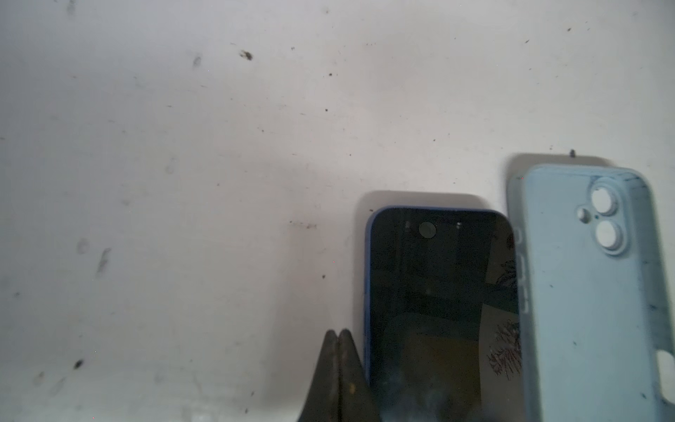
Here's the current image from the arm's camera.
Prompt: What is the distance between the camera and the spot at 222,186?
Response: Approximately 0.110 m.

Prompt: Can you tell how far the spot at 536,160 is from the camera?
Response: Roughly 0.131 m from the viewpoint.

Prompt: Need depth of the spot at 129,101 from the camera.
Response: Looks like 0.110 m.

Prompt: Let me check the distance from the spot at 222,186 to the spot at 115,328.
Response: Somewhere around 0.068 m.

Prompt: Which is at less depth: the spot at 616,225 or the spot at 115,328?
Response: It's the spot at 115,328.

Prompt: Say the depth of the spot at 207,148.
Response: Roughly 0.111 m.

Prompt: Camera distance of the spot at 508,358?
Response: The spot at 508,358 sits about 0.108 m away.

